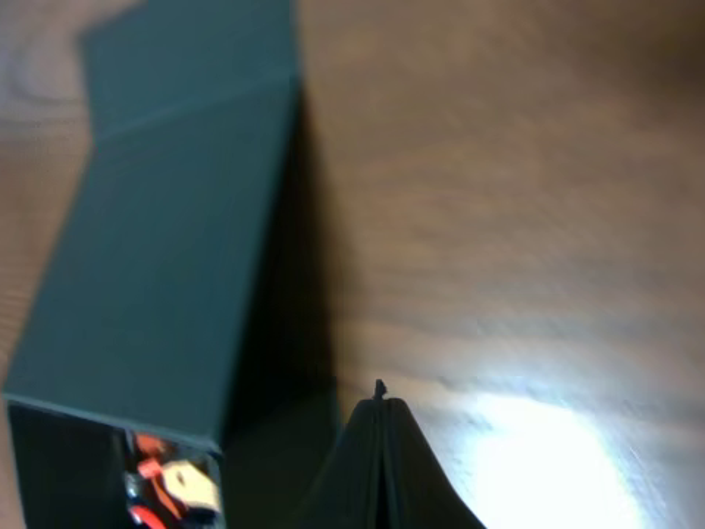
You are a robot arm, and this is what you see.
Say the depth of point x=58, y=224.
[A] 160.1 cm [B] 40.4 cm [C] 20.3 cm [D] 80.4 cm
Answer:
[B] 40.4 cm
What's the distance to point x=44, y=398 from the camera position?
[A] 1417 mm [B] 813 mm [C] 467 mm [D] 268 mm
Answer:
[D] 268 mm
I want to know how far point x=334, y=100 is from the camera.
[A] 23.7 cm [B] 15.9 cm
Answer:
[A] 23.7 cm
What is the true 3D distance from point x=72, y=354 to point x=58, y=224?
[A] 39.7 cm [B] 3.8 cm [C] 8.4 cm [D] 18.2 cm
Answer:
[D] 18.2 cm
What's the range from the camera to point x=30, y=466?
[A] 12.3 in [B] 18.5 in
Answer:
[A] 12.3 in
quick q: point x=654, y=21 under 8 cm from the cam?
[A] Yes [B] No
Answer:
[B] No
